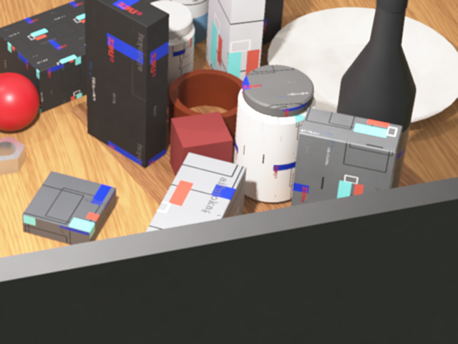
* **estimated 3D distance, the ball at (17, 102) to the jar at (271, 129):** 0.3 m
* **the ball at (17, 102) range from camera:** 1.5 m
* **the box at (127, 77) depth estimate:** 1.4 m
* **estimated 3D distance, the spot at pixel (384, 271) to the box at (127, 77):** 0.6 m
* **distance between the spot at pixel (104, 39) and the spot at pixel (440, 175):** 0.4 m
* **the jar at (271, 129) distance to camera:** 1.4 m
